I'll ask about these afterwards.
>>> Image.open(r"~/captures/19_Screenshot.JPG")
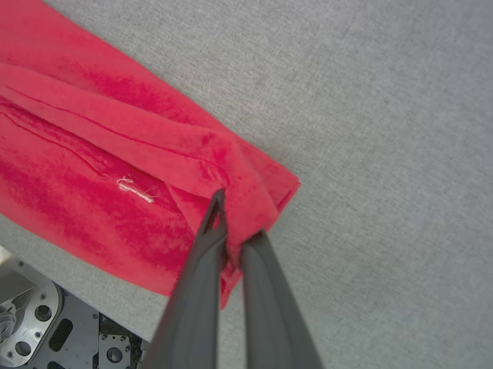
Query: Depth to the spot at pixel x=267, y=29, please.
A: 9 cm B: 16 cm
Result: B
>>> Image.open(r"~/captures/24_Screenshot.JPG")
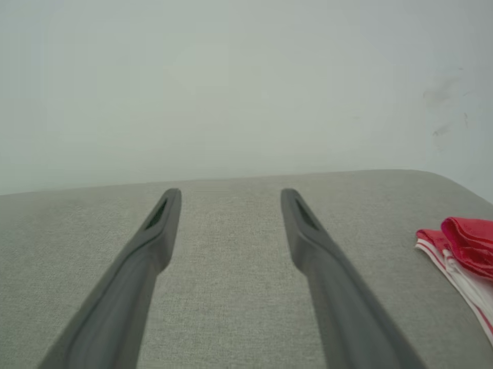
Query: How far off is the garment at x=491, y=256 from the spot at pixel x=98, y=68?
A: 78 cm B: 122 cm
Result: A
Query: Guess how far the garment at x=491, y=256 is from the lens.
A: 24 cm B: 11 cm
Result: A
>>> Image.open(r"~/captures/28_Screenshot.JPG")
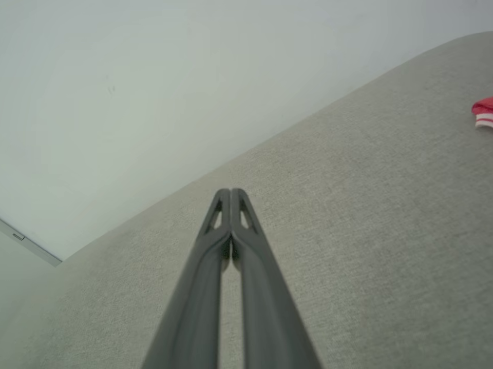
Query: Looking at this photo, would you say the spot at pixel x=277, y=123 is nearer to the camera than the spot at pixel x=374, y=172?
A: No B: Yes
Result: A
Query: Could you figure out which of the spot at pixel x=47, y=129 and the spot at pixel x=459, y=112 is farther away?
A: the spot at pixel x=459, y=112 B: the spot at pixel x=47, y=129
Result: B
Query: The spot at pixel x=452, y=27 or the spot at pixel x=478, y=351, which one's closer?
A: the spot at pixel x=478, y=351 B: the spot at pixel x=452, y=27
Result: A
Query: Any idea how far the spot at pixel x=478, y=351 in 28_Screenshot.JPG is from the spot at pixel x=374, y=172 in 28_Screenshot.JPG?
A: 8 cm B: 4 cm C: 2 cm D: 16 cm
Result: D
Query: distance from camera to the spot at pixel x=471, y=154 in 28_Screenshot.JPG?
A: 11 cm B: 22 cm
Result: B
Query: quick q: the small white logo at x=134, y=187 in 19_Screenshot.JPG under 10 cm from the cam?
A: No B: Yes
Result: A
